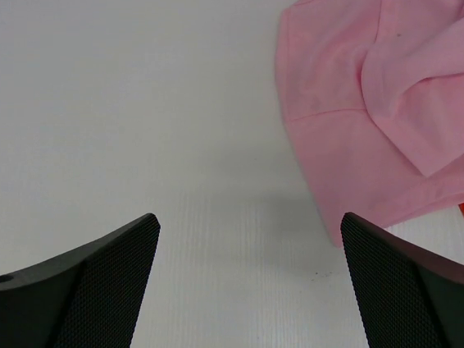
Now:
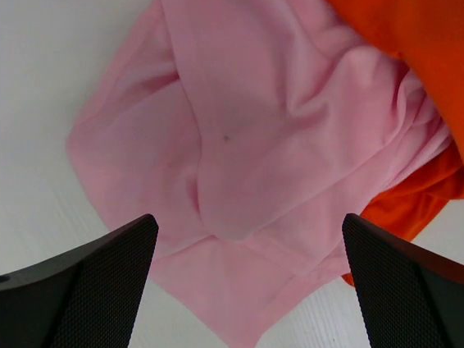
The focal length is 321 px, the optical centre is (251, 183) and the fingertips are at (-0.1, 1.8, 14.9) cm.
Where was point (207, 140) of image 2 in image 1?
[382, 34]
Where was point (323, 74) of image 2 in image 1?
out of view
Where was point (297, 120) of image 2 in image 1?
out of view
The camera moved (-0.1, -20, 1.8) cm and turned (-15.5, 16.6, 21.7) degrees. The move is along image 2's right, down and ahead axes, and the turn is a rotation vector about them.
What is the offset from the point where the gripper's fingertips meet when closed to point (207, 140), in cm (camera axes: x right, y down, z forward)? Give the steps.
In image 1: (382, 34)
Lens distortion: small
Corrected for the turn = (382, 34) rotated by (15.5, -16.6, -21.7) degrees = (210, -105)
Parallax in y = -105 - 140 = -245 px
Pixels from centre = -105 - 183 = -288 px
Depth = (focal length × move down - pixels from centre × move ahead) / parallax = (321 × (-20) - (-288) × 1.8) / (-245) = (-6420 - (-518.4)) / (-245) = -5901.6 / (-245) = 24.1 cm
Right of the camera = (x - centre x) × depth / focal length = (207 - 251) × 24.1 / 321 = -3.3 cm
Down from the camera = (y - centre y) × depth / focal length = (140 - 183) × 24.1 / 321 = -3.2 cm
Offset = (right, down, depth) - fingertips = (-3.3, -3.2, 24.1) - (-0.1, 1.8, 14.9) = (-3.2, -5.0, 9.2) cm
Is that point where the fingertips would close? no
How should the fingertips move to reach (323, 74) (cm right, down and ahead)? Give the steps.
In image 1: out of view, so can't triangulate
Estimated depth ≈ 20.2 cm
Right of the camera = (x - centre x) × depth / focal length = (323 - 251) × 20.2 / 321 = 4.5 cm
Down from the camera = (y - centre y) × depth / focal length = (74 - 183) × 20.2 / 321 = -6.9 cm
Offset = (right, down, depth) - fingertips = (4.5, -6.9, 20.2) - (-0.1, 1.8, 14.9) = (4.6, -8.7, 5.3) cm
Is that point where the fingertips would close? no
